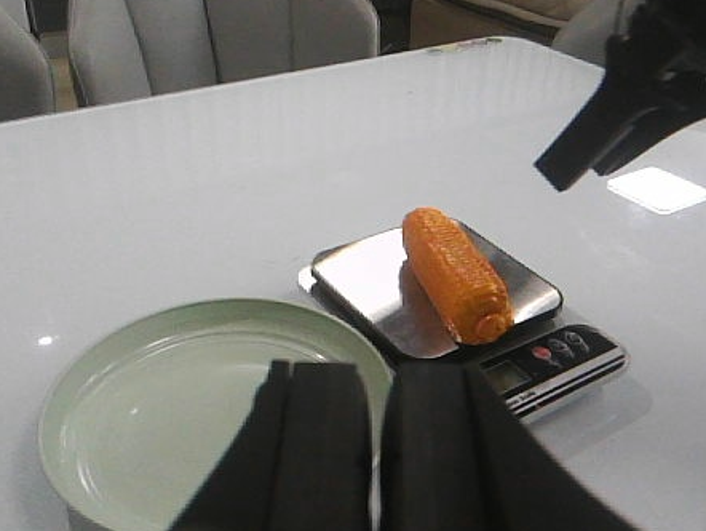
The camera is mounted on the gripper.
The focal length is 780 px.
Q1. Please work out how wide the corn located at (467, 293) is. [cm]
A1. 4.3 cm, roughly.

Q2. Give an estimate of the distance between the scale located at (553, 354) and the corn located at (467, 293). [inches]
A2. roughly 3.2 in

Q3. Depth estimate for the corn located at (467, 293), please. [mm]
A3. Somewhere near 471 mm.

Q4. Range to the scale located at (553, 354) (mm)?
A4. The scale located at (553, 354) sits about 507 mm away.

